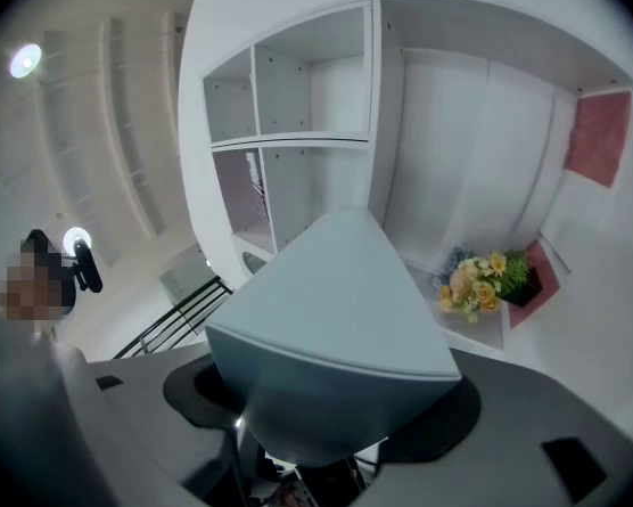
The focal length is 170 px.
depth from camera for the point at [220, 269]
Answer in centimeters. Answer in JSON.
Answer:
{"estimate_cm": 231.1}
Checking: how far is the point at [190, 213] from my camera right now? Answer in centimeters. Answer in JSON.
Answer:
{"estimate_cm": 193.9}
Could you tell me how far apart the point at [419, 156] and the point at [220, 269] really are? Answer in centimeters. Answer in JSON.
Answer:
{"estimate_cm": 258.7}
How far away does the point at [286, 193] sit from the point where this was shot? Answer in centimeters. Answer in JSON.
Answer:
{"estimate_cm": 59.1}
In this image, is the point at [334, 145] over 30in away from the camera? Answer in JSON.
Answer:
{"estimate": false}
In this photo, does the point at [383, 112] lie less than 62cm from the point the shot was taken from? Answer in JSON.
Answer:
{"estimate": true}
